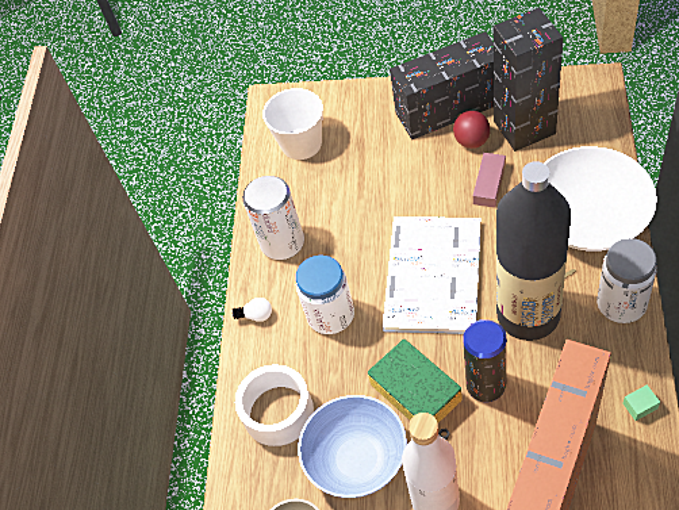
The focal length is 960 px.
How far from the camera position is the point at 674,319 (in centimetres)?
170.3

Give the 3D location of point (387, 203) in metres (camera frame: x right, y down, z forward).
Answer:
(0.072, -0.077, 1.446)

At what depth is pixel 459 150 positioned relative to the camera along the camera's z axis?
4.866ft

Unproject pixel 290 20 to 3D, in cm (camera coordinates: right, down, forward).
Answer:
(-13.8, -66.1, 276.9)

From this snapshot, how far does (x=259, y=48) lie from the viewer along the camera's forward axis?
2725 mm

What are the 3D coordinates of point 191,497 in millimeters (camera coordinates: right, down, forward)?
(-308, 506, 2019)

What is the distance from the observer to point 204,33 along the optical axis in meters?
2.787

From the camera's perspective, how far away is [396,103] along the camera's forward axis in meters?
1.504

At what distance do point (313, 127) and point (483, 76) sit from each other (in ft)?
0.884

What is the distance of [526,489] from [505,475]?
218 millimetres

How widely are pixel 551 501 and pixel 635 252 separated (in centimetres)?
38.9

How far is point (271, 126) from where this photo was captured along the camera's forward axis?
149.2 cm

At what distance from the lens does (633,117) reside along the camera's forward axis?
2.411 m

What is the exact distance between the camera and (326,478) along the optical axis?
1206mm

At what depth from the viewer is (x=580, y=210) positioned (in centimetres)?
138.6

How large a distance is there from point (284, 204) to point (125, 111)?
1.461 meters
